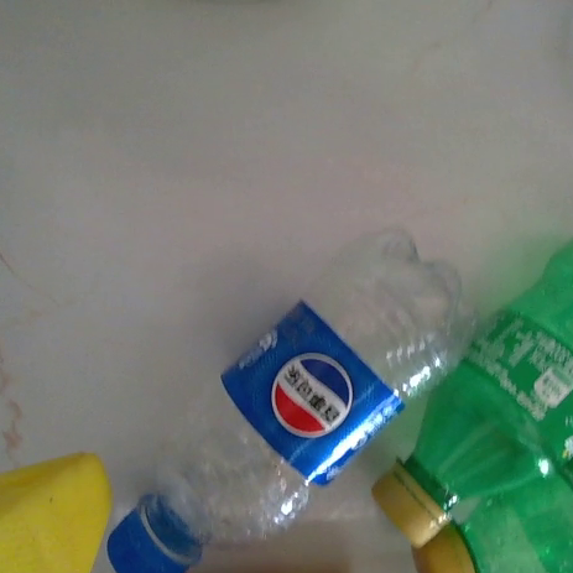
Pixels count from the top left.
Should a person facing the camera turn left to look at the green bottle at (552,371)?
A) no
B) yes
B)
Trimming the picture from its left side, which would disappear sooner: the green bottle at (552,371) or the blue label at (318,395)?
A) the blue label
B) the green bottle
A)
